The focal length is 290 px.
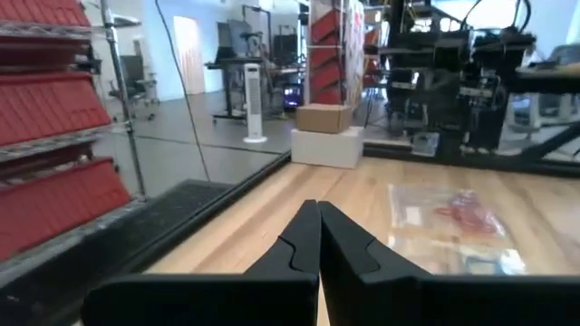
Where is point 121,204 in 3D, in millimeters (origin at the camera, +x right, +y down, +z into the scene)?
(-702, 158, 1202)

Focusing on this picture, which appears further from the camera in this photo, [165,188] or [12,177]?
[165,188]

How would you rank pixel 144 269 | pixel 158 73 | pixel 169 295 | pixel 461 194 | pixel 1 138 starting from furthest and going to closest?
pixel 158 73 > pixel 1 138 > pixel 461 194 > pixel 144 269 > pixel 169 295

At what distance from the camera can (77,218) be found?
1.063m

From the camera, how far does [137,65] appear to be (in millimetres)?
4816

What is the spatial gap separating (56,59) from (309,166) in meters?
1.020

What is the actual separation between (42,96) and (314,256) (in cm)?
124.3

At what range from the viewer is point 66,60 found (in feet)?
3.548

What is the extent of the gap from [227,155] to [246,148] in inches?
12.54

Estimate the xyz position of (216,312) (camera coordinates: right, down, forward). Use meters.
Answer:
(-0.009, 0.018, 0.036)

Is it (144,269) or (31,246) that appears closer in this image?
(144,269)

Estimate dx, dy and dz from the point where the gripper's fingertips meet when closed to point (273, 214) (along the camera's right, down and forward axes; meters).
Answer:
(-0.042, 0.062, 0.381)

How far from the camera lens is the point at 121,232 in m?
0.714

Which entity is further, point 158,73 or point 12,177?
point 158,73

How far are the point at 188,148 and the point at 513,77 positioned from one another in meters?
3.301

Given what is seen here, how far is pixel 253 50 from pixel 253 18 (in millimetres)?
789

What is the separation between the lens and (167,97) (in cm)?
506.0

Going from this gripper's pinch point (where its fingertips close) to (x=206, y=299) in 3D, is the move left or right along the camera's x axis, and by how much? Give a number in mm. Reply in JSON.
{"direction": "left", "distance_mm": 20}

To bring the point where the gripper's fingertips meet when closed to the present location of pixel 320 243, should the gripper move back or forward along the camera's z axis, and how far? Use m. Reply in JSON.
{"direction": "back", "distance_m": 0.035}

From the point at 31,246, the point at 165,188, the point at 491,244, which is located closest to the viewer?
the point at 491,244

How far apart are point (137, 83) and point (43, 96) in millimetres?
4439

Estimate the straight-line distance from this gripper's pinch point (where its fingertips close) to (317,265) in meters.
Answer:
0.048

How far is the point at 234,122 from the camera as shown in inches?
182.09

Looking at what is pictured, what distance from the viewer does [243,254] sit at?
1.278ft

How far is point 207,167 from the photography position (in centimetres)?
292.6

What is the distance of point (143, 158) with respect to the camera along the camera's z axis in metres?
3.217

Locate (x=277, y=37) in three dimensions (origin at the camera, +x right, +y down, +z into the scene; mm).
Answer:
(-230, -2019, 4606)
